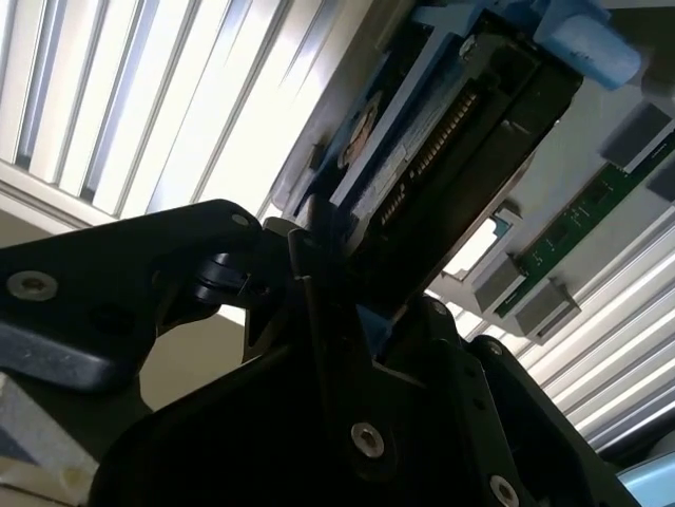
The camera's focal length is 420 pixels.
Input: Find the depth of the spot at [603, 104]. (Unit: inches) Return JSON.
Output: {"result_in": 8.5}
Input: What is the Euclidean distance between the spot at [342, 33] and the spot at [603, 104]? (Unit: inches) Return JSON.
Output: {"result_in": 5.6}
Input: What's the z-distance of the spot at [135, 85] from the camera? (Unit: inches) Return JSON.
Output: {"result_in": 9.0}
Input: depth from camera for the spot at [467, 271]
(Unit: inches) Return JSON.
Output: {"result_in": 10.3}
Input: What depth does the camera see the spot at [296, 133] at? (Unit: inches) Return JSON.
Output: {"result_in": 9.4}
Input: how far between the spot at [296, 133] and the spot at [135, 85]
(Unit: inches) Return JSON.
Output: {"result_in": 3.6}
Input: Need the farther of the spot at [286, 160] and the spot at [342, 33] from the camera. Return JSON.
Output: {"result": "spot at [286, 160]"}
